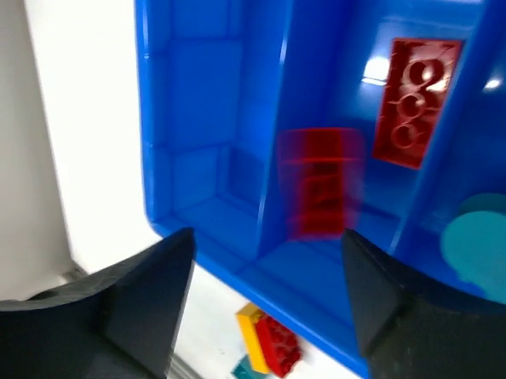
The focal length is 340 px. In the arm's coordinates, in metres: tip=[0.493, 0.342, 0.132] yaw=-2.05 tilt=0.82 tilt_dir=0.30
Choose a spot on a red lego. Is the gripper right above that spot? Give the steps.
Red lego: at (422, 64)
Spot straight below the gripper: (344, 194)
Error right in the image ≈ 0.035 m
Error up in the image ≈ 0.074 m
Image right, in the arm's axes = (cos(yaw), sin(yaw)) = (cos(-2.05), sin(-2.05)) = (-0.461, -0.887)
Image up, in the arm's axes = (-sin(yaw), cos(yaw)) = (0.887, -0.461)
Move = error right × image right + error up × image up = 0.035 × (-0.461, -0.887) + 0.074 × (0.887, -0.461) = (0.050, -0.065) m
New position = tip + move = (0.493, 0.342) + (0.050, -0.065) = (0.543, 0.277) m
Distance to move = √(0.050² + (-0.065)²) = 0.082 m
Lined up (within 0.02 m)? 0.082 ≥ 0.02, so no
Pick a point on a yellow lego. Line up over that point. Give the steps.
Yellow lego: at (250, 313)
Spot straight below the gripper: (344, 194)
Error right in the image ≈ -0.090 m
Error up in the image ≈ -0.138 m
Image right, in the arm's axes = (cos(yaw), sin(yaw)) = (cos(-2.05), sin(-2.05)) = (-0.461, -0.887)
Image up, in the arm's axes = (-sin(yaw), cos(yaw)) = (0.887, -0.461)
Move = error right × image right + error up × image up = -0.090 × (-0.461, -0.887) + (-0.138) × (0.887, -0.461) = (-0.081, 0.143) m
New position = tip + move = (0.493, 0.342) + (-0.081, 0.143) = (0.412, 0.485) m
Distance to move = √((-0.081)² + 0.143²) = 0.164 m
Lined up already (within 0.02 m)? 0.164 ≥ 0.02, so no
